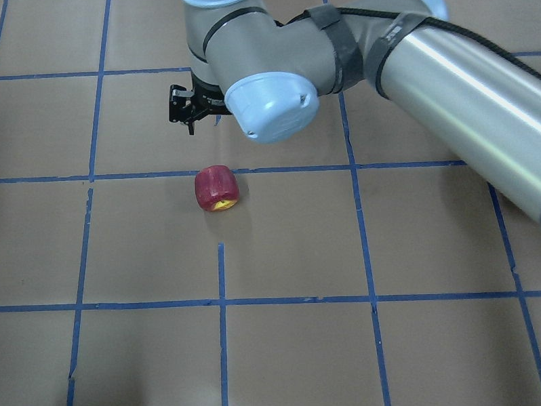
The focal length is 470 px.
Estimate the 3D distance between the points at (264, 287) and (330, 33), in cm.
48.1
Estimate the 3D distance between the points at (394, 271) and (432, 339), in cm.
11.6
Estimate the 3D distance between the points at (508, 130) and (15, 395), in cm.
75.6
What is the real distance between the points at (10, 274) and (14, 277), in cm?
1.0
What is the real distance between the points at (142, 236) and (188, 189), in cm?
12.0
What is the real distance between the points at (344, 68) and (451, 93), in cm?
10.7
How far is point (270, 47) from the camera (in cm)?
42.6
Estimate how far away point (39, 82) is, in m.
0.990
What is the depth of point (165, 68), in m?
0.988
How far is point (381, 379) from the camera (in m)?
0.724
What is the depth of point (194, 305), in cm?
78.8
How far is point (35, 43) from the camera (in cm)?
103.9
